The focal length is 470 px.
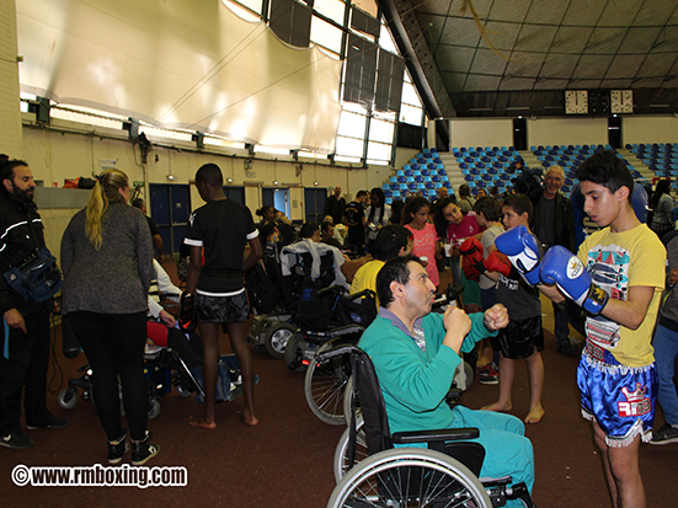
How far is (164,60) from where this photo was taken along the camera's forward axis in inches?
399

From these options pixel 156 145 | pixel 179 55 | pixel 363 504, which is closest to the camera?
pixel 363 504

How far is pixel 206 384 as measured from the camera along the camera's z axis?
10.5 ft

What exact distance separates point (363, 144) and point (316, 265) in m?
17.7

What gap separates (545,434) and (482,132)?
24.4 metres

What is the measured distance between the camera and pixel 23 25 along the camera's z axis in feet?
25.4

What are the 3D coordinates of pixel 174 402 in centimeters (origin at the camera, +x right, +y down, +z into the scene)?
(-132, 119, 375)

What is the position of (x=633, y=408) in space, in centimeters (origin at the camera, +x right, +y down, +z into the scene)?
(110, 58, 172)

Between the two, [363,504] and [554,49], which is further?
[554,49]

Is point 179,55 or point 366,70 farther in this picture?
point 366,70

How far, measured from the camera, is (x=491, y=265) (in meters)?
2.97

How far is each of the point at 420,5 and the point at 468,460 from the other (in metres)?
20.0

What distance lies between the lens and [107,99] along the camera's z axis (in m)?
9.68

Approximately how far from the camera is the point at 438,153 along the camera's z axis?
2508 centimetres

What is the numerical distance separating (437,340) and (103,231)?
6.23 feet

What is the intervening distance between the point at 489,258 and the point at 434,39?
20.4 meters

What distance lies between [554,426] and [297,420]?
1.78 metres

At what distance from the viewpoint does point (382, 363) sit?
65.8 inches

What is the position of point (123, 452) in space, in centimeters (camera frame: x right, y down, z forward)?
(-127, 117, 278)

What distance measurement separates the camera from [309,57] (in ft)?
48.7

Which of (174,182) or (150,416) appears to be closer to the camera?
(150,416)

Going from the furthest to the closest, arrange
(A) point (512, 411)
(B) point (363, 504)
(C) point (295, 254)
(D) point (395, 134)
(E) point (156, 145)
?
1. (D) point (395, 134)
2. (E) point (156, 145)
3. (C) point (295, 254)
4. (A) point (512, 411)
5. (B) point (363, 504)

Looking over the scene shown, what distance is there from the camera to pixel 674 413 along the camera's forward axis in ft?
9.20
